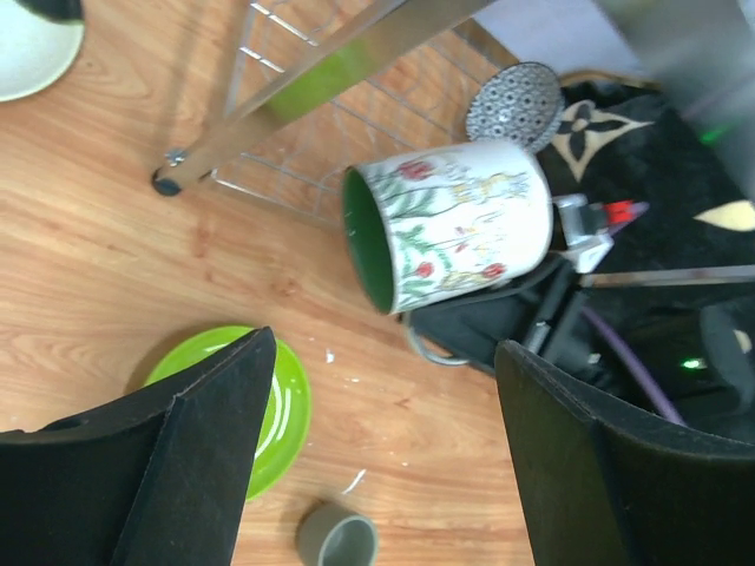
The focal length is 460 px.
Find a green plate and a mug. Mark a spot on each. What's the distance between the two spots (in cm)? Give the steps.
Green plate: at (284, 430), depth ≈ 42.3 cm
Mug: at (444, 223), depth ≈ 27.0 cm
Difference in the image plane ≈ 21.2 cm
Depth difference = 42.3 - 27.0 = 15.3 cm
Straight-line distance = √(difference in the image plane² + depth difference²) = √(21.2² + 15.3²) = 26.1 cm
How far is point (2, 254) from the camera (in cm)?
30.4
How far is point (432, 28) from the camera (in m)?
0.159
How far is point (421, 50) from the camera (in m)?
0.559
